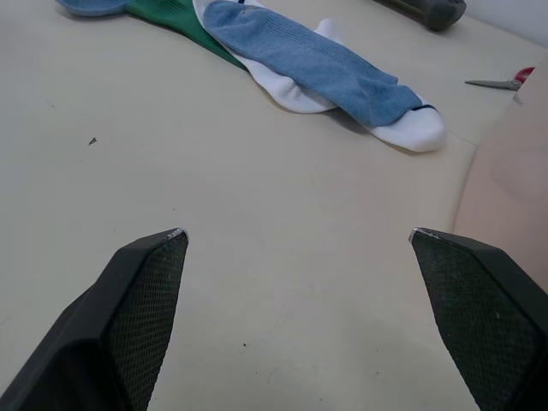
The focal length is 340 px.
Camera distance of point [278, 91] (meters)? 0.271
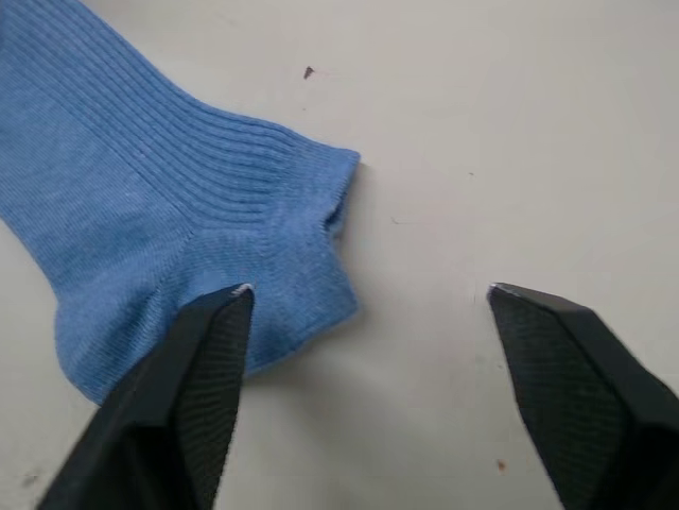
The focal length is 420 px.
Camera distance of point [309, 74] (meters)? 0.144
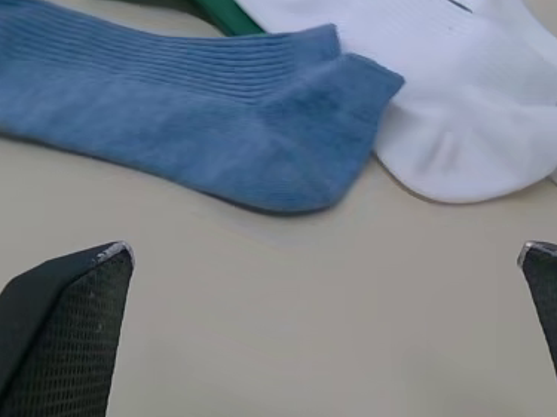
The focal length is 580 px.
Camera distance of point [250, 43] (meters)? 0.246
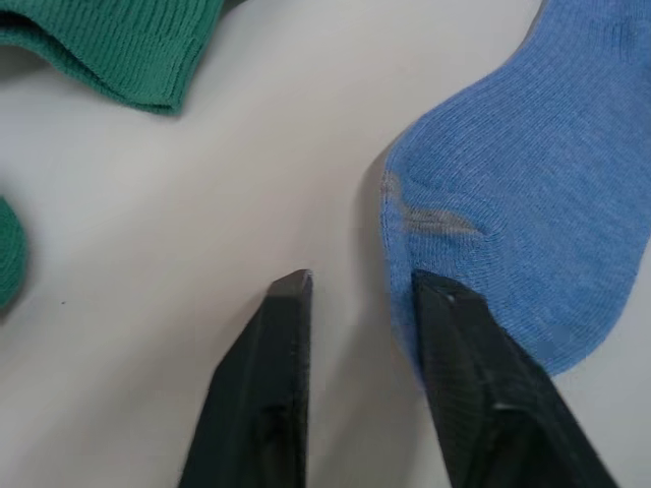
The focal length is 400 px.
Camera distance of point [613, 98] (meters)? 0.143
